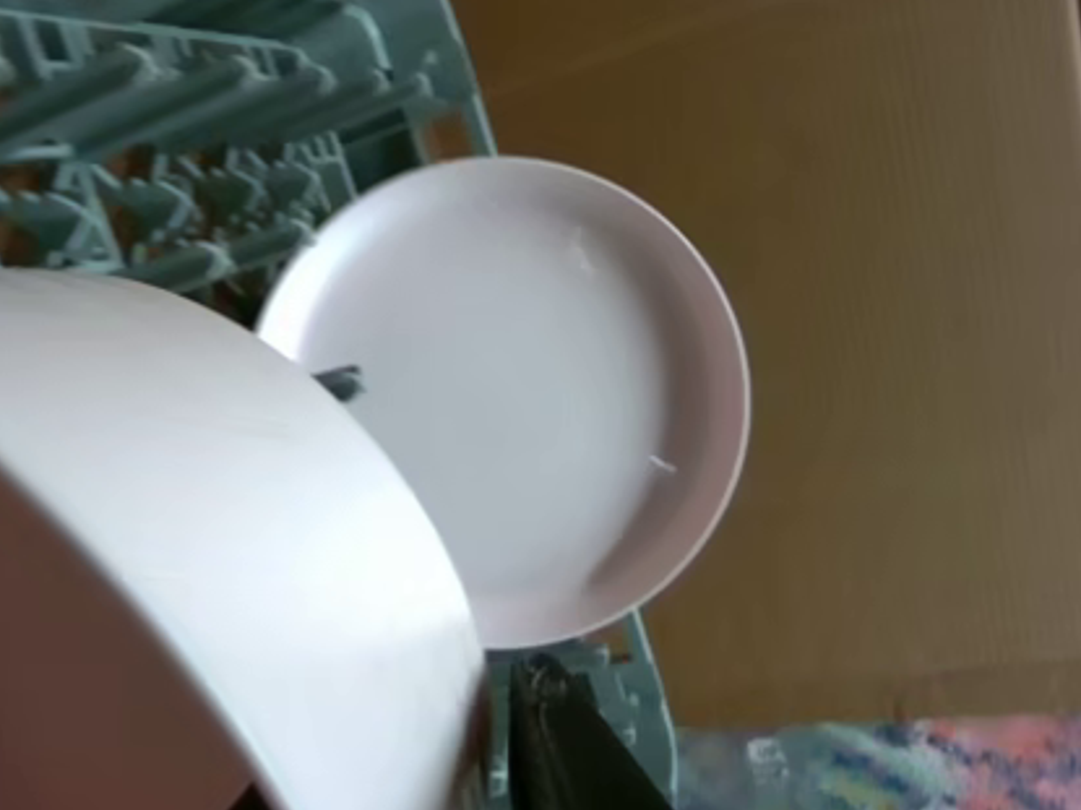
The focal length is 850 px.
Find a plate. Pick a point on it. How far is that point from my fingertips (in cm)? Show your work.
Where the fingertips would meet: at (449, 685), depth ~ 9.5 cm
Plate: at (517, 300), depth ~ 33.1 cm
Ahead = object depth - fingertip depth = 33.1 - 9.5 = 23.6 cm
Right of the fingertips ~ 2.4 cm
Down from the fingertips ~ -6.7 cm
Straight-line distance = sqrt(ahead**2 + right**2 + down**2) = sqrt(23.6**2 + 2.4**2 + (-6.7)**2) = 24.6 cm
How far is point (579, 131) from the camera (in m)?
0.67
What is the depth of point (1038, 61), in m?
0.55
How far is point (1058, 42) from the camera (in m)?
0.55
